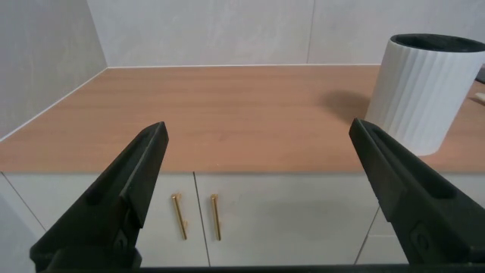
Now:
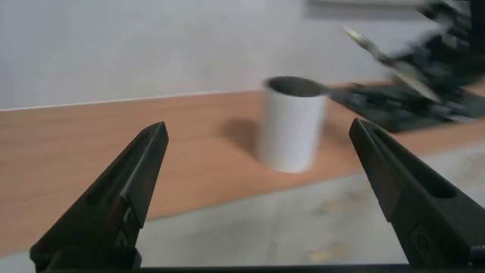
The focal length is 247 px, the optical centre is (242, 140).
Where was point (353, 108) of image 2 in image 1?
out of view
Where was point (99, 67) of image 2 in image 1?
[212, 31]
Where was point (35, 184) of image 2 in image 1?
[149, 122]
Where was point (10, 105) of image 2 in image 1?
[141, 62]
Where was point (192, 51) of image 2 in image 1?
[303, 17]
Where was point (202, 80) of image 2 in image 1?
[310, 51]
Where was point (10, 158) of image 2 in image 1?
[134, 101]
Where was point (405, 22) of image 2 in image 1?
out of view
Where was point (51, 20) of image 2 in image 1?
out of view
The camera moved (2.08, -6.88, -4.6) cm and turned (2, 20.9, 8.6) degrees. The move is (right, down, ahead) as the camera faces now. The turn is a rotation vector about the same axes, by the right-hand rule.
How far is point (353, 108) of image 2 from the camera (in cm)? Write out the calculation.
Same point in image 1: out of view, so can't triangulate
Estimated depth ≈ 99.1 cm
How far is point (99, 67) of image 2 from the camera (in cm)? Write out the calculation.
Same point in image 1: (212, 31)
Lens distortion: small
Corrected for the turn = (212, 31) rotated by (-2, -20.9, -8.6) degrees = (95, 41)
Shift in y = 41 - 67 = -26 px
Pixels from centre = 41 - 140 = -99 px
Depth = (focal length × move down - pixels from centre × move ahead) / shift = (247 × (-6.88) - (-99) × (-4.6)) / (-26) = (-1699.36 - 455.4) / (-26) = -2154.76 / (-26) = 82.9 cm
